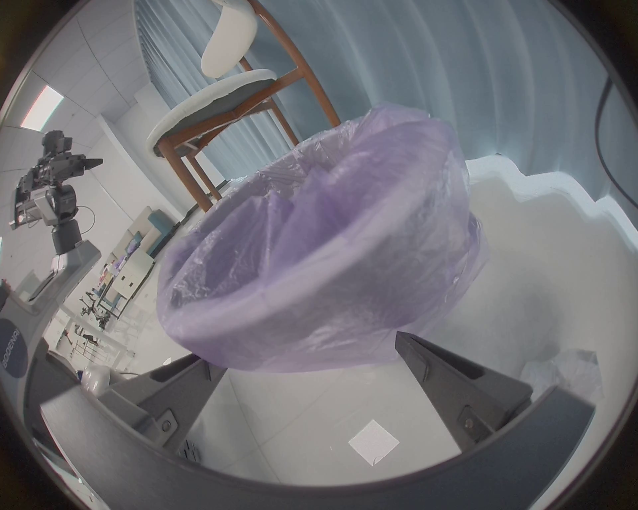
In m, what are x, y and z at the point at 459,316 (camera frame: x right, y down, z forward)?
(0.203, 0.089, 0.196)

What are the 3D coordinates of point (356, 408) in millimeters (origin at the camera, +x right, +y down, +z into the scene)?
(51, 208, 183)

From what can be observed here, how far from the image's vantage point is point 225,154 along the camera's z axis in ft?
5.180

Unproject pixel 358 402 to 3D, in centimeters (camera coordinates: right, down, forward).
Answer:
(5.5, 20.2, 18.7)

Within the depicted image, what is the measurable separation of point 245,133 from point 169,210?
83.14 inches

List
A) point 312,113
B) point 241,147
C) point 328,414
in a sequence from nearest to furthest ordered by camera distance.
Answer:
point 328,414
point 312,113
point 241,147

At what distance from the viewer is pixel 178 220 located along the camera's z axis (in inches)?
90.37

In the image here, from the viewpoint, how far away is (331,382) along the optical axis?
22.2 cm

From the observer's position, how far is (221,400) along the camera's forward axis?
26.2 centimetres

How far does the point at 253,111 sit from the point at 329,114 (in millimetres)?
265

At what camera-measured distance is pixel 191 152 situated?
0.462 metres

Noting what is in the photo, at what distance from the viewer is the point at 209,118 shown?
0.303 m

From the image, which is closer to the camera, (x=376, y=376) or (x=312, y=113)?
(x=376, y=376)

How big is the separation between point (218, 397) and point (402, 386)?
1.191ft

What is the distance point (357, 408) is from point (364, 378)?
0.044m

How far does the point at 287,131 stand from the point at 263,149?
0.493 m

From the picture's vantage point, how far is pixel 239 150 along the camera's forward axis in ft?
4.239

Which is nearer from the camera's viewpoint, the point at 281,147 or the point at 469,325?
the point at 469,325

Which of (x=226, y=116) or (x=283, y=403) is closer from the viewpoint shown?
(x=283, y=403)

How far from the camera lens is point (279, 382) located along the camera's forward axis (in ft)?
0.829

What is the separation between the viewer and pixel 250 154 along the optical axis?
1236mm

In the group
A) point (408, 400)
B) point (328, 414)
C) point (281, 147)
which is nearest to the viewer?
point (408, 400)

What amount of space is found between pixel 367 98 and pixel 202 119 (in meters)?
0.496
